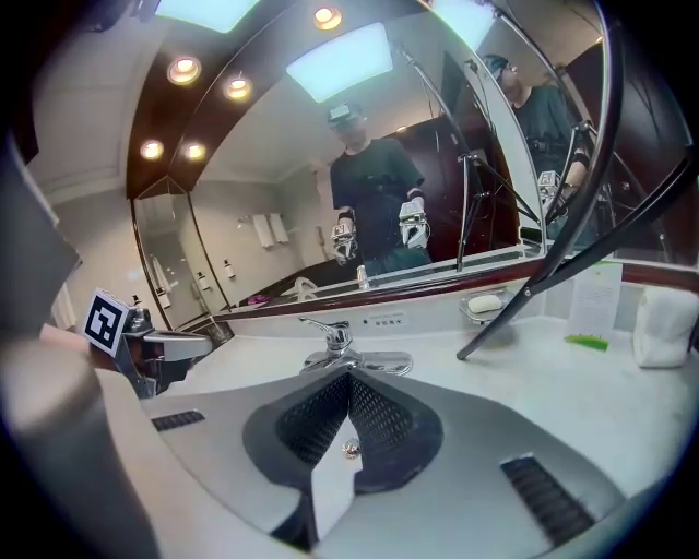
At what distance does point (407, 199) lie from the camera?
784 mm

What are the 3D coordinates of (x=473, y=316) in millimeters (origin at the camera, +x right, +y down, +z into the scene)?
(208, 57, 241)

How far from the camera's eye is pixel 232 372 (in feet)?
1.459

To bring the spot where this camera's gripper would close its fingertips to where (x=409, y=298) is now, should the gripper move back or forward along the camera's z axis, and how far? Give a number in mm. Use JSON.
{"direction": "forward", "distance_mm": 232}

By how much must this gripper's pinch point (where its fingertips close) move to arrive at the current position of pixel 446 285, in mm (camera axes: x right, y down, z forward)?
(195, -47, 195)

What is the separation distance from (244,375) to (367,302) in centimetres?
44.1

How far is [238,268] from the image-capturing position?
1.362 m

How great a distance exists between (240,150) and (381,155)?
1427mm

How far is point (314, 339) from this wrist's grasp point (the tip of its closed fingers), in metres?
0.433

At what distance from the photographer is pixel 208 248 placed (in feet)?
3.722

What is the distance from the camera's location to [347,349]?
1.030 feet

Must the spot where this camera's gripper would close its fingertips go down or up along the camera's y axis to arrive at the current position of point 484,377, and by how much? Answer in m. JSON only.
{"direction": "down", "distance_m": 0.100}

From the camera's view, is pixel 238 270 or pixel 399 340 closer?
pixel 399 340

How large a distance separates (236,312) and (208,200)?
1.278m

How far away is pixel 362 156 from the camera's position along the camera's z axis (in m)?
0.771

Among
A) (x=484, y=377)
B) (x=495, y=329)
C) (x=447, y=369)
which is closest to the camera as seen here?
(x=495, y=329)

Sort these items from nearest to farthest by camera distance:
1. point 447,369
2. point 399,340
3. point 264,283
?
point 447,369
point 399,340
point 264,283

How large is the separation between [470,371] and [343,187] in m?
0.983

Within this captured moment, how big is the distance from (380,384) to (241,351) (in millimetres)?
718

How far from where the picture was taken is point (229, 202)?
4.388ft

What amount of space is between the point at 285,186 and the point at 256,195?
42.1cm

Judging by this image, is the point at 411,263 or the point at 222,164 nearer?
the point at 411,263

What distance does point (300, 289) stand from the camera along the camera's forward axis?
168.1 cm

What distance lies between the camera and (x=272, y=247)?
1720 mm

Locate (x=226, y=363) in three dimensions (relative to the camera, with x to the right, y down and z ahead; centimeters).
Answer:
(-48.8, 31.5, 51.8)

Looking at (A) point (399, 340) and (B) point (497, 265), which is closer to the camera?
(B) point (497, 265)

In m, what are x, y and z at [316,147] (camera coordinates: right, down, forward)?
(-0.397, -1.523, 1.538)
